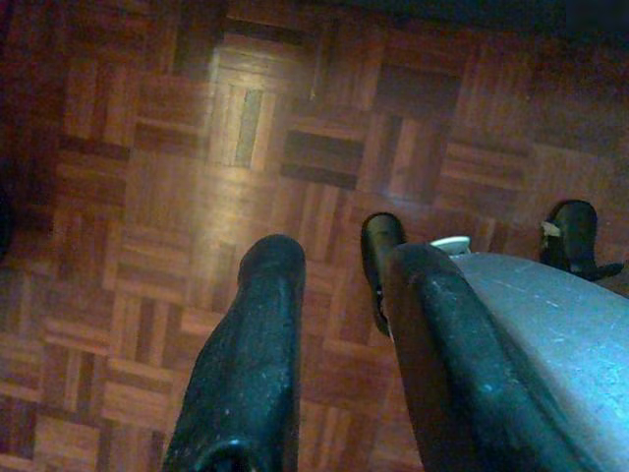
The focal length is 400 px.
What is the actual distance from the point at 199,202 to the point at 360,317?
331 millimetres

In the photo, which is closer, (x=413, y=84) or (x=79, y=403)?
(x=413, y=84)

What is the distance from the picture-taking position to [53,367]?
0.739 meters

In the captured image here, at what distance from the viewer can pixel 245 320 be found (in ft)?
0.212

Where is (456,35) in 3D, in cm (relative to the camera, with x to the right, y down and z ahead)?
(21.3, -30.2, 60.6)

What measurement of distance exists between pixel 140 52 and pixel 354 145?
0.375 m

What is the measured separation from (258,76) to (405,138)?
0.824 feet

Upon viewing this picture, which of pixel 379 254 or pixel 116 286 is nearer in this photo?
pixel 379 254

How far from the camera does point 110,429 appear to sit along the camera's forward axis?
0.748m

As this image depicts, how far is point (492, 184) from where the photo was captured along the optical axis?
63.0 cm

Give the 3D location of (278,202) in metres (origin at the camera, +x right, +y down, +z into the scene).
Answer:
(-0.062, -0.053, 0.656)

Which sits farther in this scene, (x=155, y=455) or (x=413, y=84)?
(x=155, y=455)

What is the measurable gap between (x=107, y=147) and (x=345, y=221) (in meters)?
0.416

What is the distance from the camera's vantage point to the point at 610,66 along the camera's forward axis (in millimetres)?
594

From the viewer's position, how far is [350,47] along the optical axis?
24.31 inches

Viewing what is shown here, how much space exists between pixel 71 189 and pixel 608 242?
88.9 centimetres

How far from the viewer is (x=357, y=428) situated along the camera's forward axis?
70.4 cm

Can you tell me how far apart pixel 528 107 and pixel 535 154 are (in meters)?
0.073

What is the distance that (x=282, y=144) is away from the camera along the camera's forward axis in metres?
0.643

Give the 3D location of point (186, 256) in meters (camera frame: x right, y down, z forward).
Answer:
(-0.222, 0.037, 0.681)

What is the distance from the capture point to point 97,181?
67.6 cm
